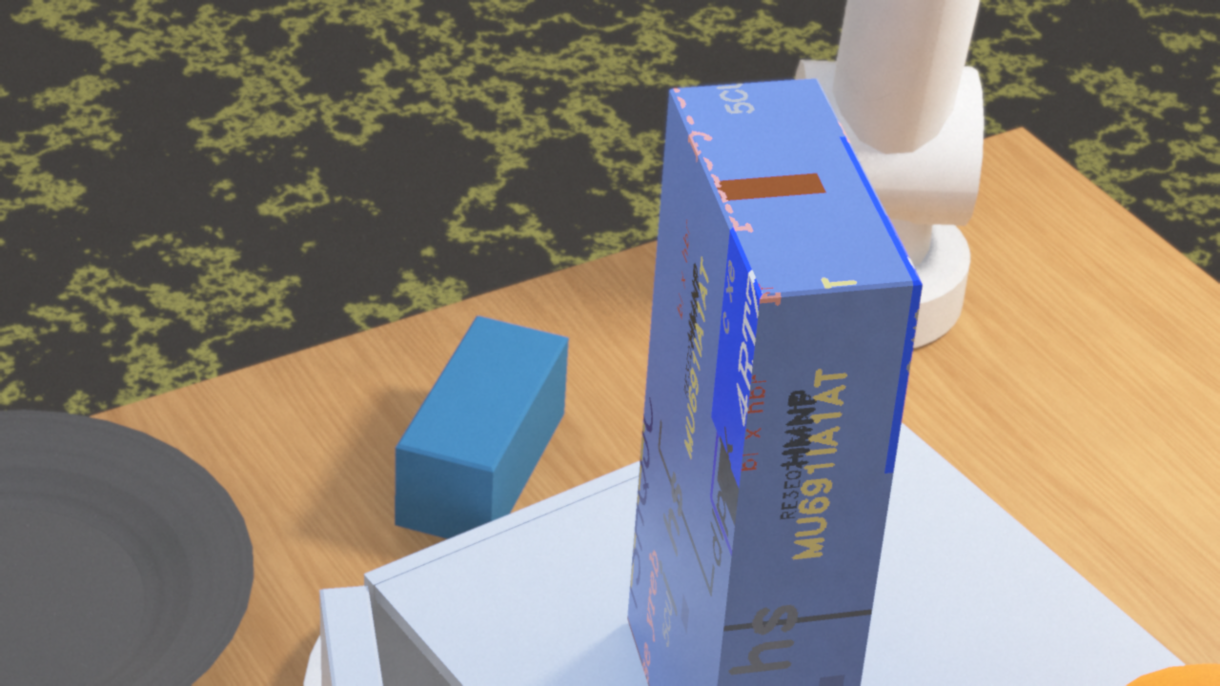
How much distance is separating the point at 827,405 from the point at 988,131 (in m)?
2.255

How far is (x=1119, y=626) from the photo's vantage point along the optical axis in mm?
789

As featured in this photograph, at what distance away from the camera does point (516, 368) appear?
120.7 centimetres

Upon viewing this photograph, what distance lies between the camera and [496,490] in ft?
3.817

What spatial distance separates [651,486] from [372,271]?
187.4 cm

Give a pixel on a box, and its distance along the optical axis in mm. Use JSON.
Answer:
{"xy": [767, 395], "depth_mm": 620}

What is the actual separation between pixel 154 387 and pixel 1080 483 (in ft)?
4.414

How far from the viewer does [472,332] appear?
1226 millimetres

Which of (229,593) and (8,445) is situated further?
(8,445)

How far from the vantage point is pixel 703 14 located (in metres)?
3.000

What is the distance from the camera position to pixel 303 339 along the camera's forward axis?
2496 mm

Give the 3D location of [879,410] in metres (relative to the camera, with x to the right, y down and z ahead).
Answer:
(0.063, 0.016, 0.630)

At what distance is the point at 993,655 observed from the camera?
77.7cm

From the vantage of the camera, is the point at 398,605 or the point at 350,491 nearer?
the point at 398,605

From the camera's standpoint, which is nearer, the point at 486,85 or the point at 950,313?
the point at 950,313

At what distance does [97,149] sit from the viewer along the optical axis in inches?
107.29

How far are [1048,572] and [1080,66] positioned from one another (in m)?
2.217

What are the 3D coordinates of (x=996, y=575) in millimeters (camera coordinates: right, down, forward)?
(115, 69, 804)
